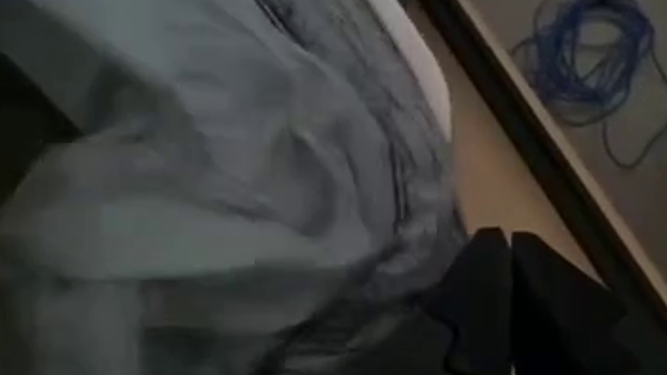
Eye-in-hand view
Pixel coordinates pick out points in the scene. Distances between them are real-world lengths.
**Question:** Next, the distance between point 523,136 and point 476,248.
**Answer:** In the real scene, point 523,136 and point 476,248 are separated by 32.9 centimeters, point to point.

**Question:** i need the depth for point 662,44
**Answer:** The picture puts point 662,44 at a depth of 114.9 centimeters.

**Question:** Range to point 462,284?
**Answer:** Point 462,284 has a depth from the camera of 8.0 centimeters.

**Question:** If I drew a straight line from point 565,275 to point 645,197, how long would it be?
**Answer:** The segment joining point 565,275 and point 645,197 has a length of 111.1 centimeters.

